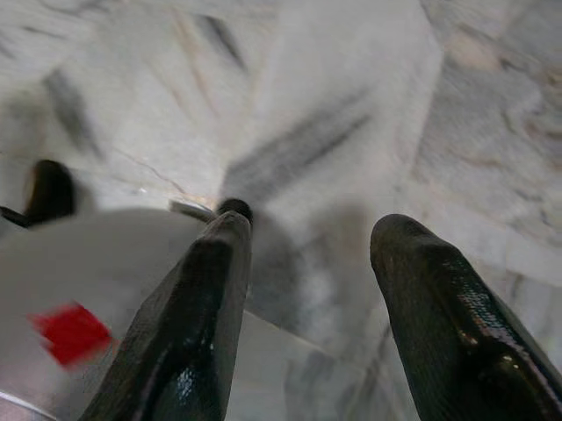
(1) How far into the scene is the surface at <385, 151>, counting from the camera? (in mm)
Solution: 660
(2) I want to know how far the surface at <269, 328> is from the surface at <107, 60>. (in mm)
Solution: 554
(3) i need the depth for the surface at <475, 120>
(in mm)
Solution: 675
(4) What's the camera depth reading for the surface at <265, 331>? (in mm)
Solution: 642
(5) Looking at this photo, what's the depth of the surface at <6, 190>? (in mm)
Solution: 600
